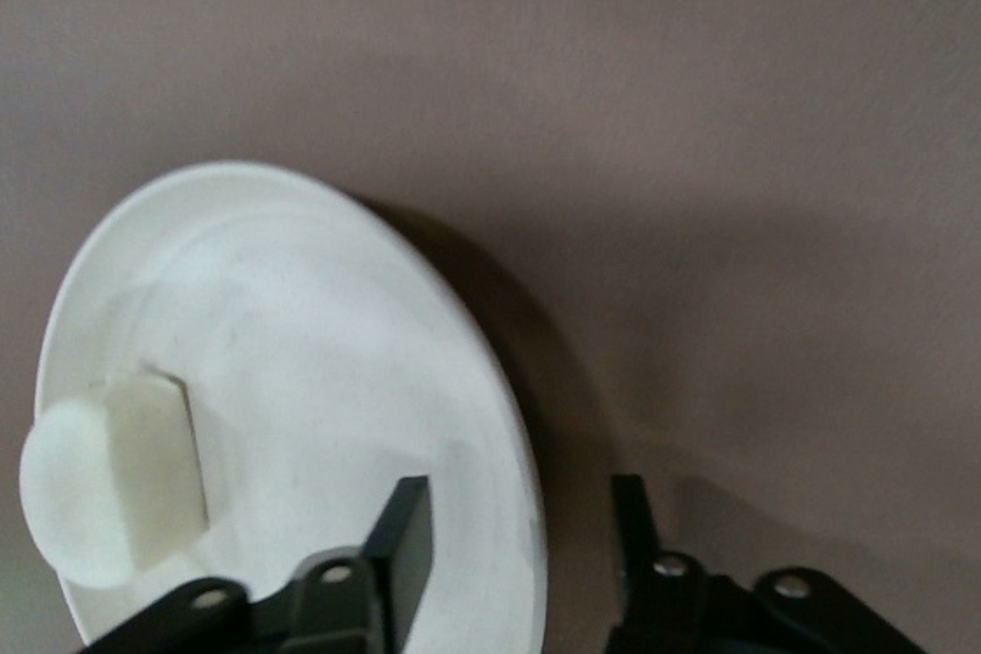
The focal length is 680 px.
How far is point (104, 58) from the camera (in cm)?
24.6
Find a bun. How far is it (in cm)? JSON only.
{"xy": [114, 481], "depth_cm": 20.6}
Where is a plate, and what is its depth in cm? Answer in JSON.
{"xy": [315, 350], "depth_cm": 20.4}
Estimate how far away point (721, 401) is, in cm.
16.4
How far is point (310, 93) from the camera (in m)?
0.208
